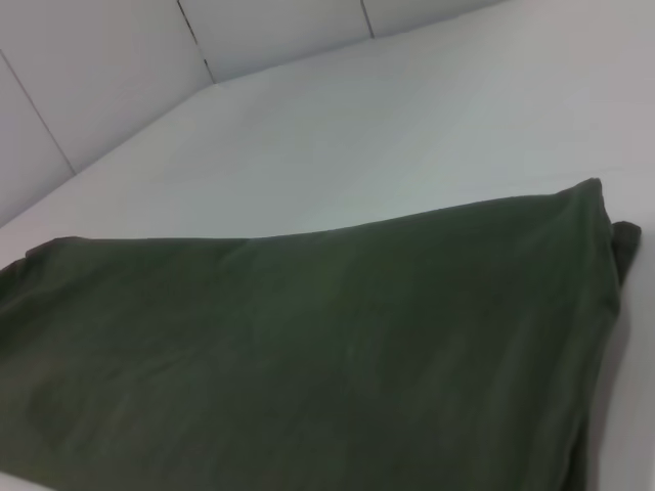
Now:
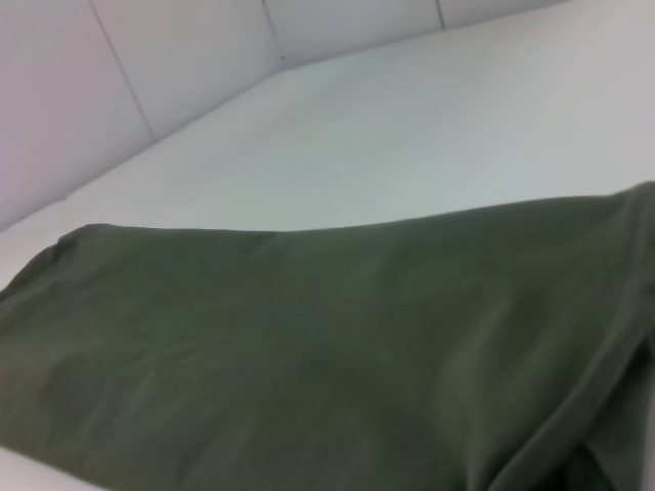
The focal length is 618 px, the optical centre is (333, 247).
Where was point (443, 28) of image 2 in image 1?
[372, 36]
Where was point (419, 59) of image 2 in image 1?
[348, 72]
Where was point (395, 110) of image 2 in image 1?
[323, 137]
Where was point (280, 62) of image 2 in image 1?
[207, 75]
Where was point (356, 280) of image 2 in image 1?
[273, 377]
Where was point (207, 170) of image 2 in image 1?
[123, 212]
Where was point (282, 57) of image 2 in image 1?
[209, 70]
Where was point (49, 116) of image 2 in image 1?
out of view
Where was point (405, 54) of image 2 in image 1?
[334, 66]
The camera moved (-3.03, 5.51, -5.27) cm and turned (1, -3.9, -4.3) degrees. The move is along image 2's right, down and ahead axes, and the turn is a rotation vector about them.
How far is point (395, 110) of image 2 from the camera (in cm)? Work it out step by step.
Match in image 1: (323, 137)
Lens distortion: small
Without the rotation = (323, 137) rotated by (-1, 3.9, 4.3) degrees = (373, 149)
Parallax in y = 149 - 110 = 39 px
Pixels from centre = 149 - 247 = -98 px
Depth = (focal length * move down - pixels from centre * move ahead) / parallax = (618 * 5.51 - (-98) * (-5.27)) / 39 = (3405.18 - 516.46) / 39 = 2888.72 / 39 = 74.1 cm
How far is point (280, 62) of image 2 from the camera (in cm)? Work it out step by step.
Match in image 1: (207, 75)
Lens distortion: small
Without the rotation = (207, 75) rotated by (-1, 3.9, 4.3) degrees = (263, 81)
Parallax in y = 81 - 62 = 19 px
Pixels from centre = 81 - 247 = -166 px
Depth = (focal length * move down - pixels from centre * move ahead) / parallax = (618 * 5.51 - (-166) * (-5.27)) / 19 = (3405.18 - 874.82) / 19 = 2530.36 / 19 = 133.2 cm
